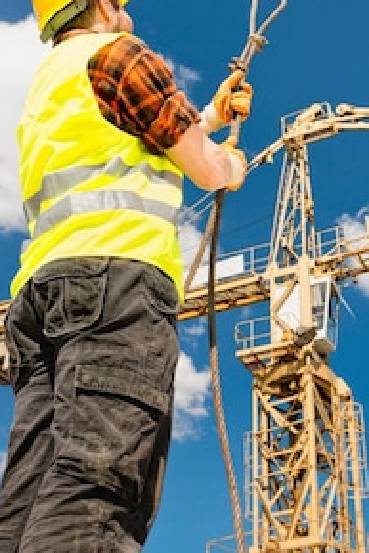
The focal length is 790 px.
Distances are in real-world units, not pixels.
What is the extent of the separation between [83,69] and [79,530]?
1.09m

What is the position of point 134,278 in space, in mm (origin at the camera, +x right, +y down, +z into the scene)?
(-109, 3, 1754)

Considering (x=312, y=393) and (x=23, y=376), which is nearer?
(x=23, y=376)

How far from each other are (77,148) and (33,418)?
0.65 metres

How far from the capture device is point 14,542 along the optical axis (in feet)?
5.97

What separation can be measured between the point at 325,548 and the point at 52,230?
18.3m

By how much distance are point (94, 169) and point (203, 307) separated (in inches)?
804

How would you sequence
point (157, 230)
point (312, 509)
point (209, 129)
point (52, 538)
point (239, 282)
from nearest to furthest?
1. point (52, 538)
2. point (157, 230)
3. point (209, 129)
4. point (312, 509)
5. point (239, 282)

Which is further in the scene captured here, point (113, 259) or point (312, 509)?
point (312, 509)

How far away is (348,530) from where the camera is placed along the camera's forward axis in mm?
19914

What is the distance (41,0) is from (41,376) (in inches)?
42.6

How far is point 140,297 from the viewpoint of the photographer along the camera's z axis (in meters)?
1.74

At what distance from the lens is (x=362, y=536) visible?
65.3ft

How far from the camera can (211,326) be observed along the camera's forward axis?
2.72 m

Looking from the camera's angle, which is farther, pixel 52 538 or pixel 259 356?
pixel 259 356

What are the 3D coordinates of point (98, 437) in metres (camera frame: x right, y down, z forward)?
(-0.17, 0.31, 1.59)

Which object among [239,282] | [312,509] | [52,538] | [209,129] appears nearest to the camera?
[52,538]

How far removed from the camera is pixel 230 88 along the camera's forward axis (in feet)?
9.00

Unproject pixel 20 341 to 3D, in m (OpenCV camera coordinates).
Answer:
(-0.41, 0.16, 1.99)

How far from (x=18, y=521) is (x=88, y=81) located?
3.43 ft

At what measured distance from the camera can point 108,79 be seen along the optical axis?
1.88m

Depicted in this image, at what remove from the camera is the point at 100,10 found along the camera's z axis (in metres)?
2.26

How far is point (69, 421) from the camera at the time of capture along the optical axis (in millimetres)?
1608
